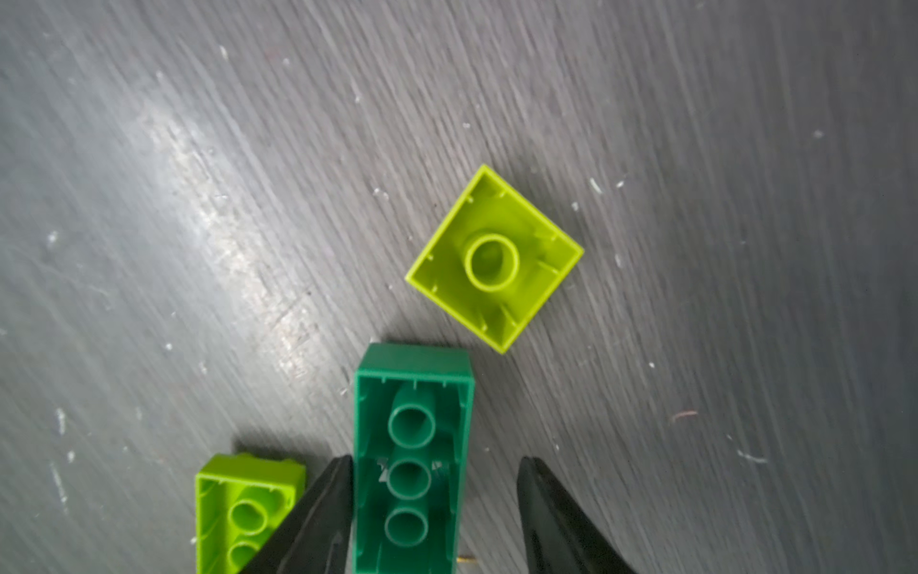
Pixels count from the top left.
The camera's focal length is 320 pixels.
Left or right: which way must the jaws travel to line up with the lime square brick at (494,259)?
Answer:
right
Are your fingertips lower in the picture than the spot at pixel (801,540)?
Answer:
no
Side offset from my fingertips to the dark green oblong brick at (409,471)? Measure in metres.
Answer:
0.011 metres to the left
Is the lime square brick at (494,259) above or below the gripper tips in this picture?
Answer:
above
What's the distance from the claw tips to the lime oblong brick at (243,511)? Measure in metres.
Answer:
0.074 metres
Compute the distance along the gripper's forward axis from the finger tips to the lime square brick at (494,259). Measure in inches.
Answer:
0.8 inches
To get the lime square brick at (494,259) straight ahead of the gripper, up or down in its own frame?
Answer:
up
